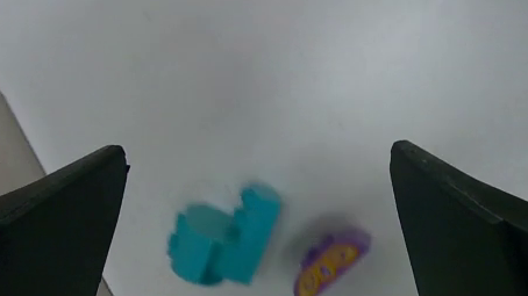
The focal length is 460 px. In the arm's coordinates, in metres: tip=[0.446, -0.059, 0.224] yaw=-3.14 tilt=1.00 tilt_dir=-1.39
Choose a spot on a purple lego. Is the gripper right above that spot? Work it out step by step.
Purple lego: at (339, 251)
Spot straight below the gripper: (339, 145)
Error right in the picture: about 0.001 m
Error up in the picture: about -0.071 m
Picture right, in the arm's axes = (cos(yaw), sin(yaw)) = (cos(-3.14), sin(-3.14)) = (-1.000, -0.002)
Picture up, in the arm's axes = (-sin(yaw), cos(yaw)) = (0.002, -1.000)
Move = error right * picture right + error up * picture up = 0.001 * (-1.000, -0.002) + (-0.071) * (0.002, -1.000) = (-0.001, 0.071) m
New position = tip + move = (0.446, -0.059) + (-0.001, 0.071) = (0.445, 0.012) m
Length of the move = sqrt((-0.001)^2 + 0.071^2) = 0.071 m
Lined up (within 0.02 m)? 0.071 >= 0.02, so no
